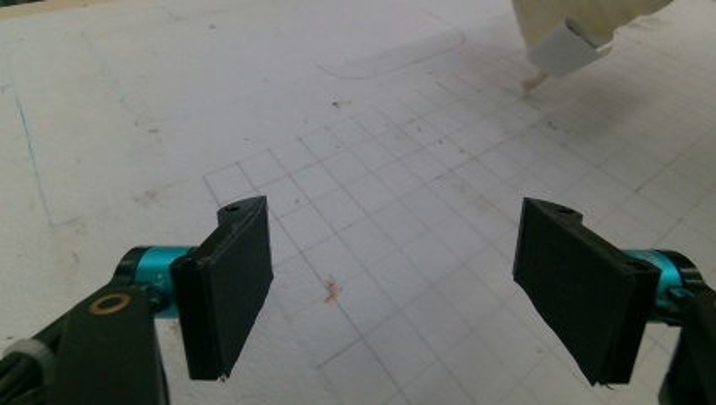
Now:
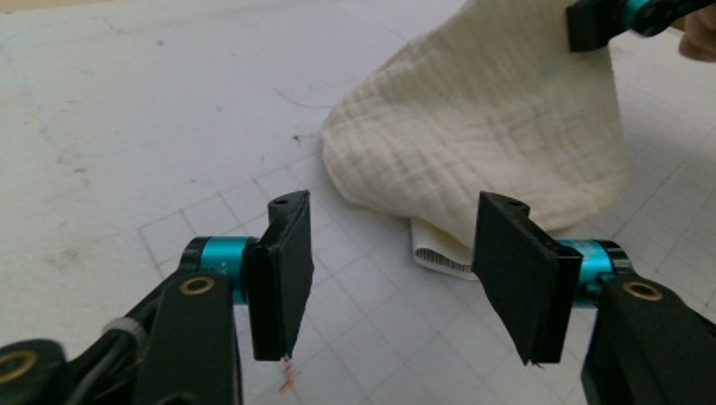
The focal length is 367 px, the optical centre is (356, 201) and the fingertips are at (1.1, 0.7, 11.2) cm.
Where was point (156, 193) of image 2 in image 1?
[215, 148]
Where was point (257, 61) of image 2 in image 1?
[298, 40]
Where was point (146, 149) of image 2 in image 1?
[205, 114]
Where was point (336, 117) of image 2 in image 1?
[371, 86]
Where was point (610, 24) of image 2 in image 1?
out of view
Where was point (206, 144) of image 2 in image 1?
[256, 109]
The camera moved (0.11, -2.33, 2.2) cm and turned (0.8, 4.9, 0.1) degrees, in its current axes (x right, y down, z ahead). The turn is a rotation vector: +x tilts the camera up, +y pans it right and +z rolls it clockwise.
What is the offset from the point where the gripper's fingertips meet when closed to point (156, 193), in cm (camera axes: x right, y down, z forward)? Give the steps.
In image 1: (215, 148)
Lens distortion: small
Corrected for the turn = (215, 148) rotated by (-0.8, -4.9, -0.1) degrees = (178, 152)
Disparity in y = 152 - 193 = -41 px
Pixels from centre = 152 - 201 = -49 px
Depth = (focal length * move down - pixels from centre * move ahead) / disparity = (367 * (-2.33) - (-49) * 2.2) / (-41) = (-855.11 - (-107.8)) / (-41) = -747.31 / (-41) = 18.2 cm
Right of the camera = (x - centre x) * depth / focal length = (156 - 356) * 18.2 / 367 = -9.9 cm
Down from the camera = (y - centre y) * depth / focal length = (193 - 201) * 18.2 / 367 = -0.4 cm
Offset = (right, down, depth) - fingertips = (-9.9, -0.4, 18.2) - (1.1, 0.7, 11.2) = (-11.0, -1.1, 7.0) cm
Between the fingers? no
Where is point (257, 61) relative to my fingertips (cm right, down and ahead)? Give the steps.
In image 1: (298, 40)
Lens distortion: small
Corrected for the turn = (298, 40) rotated by (-0.8, -4.9, -0.1) degrees = (265, 43)
Disparity in y = 43 - 61 = -18 px
Pixels from centre = 43 - 201 = -158 px
Depth = (focal length * move down - pixels from centre * move ahead) / disparity = (367 * (-2.33) - (-158) * 2.2) / (-18) = (-855.11 - (-347.6)) / (-18) = -507.51 / (-18) = 28.2 cm
Right of the camera = (x - centre x) * depth / focal length = (257 - 356) * 28.2 / 367 = -7.6 cm
Down from the camera = (y - centre y) * depth / focal length = (61 - 201) * 28.2 / 367 = -10.8 cm
Offset = (right, down, depth) - fingertips = (-7.6, -10.8, 28.2) - (1.1, 0.7, 11.2) = (-8.7, -11.5, 17.0) cm
Between the fingers? no
